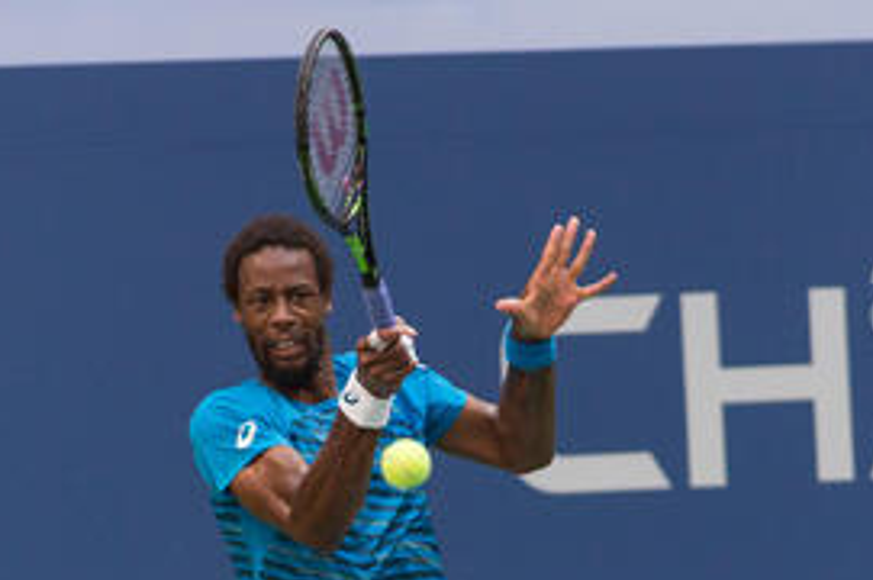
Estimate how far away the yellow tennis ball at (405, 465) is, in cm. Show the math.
Edge pixels: (405, 438), (405, 492)
Actual size ≈ 8.5 cm
Size in the image = 492 − 438 = 54 px
Focal length ≈ 6530 px
Distance = focal length × actual size / size in the image = 6530 × 8.5 / 54 = 1027.9 cm
